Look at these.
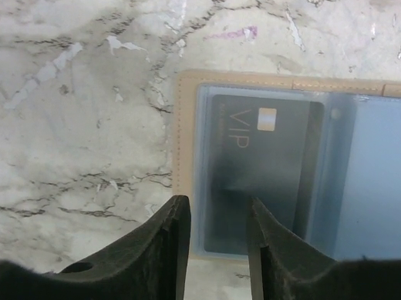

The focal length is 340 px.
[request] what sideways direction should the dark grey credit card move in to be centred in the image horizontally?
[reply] left
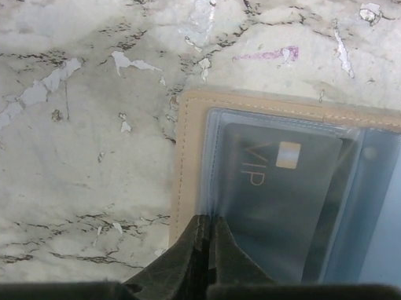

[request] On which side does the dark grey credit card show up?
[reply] right
